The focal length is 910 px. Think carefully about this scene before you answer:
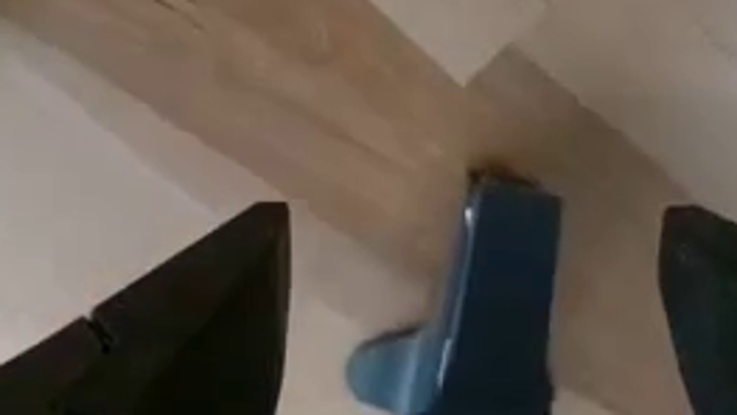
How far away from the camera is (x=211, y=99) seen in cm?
14.2

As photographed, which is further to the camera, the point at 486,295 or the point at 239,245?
the point at 486,295

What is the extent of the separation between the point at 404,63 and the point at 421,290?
4.1 cm

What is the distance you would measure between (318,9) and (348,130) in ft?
0.07

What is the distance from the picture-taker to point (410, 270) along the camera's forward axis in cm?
15.5

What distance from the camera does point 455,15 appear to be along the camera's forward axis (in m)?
0.13

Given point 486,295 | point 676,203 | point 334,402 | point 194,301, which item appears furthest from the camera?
point 334,402

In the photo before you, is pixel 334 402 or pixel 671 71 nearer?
pixel 671 71

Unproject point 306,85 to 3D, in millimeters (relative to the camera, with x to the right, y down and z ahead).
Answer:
(-9, -19, 140)

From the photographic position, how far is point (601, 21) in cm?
13.3

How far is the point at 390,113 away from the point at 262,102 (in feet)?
0.07

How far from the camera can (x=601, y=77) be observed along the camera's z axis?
13.8 cm

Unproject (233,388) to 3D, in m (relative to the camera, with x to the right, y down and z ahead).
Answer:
(-0.012, 0.016, 0.083)

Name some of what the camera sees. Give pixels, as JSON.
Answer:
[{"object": "dark stapler remover", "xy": [480, 407]}]

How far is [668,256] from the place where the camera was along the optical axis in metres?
0.11

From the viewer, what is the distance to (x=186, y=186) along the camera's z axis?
0.490 ft

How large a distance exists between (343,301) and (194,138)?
0.04 metres

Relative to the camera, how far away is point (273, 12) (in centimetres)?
13.5
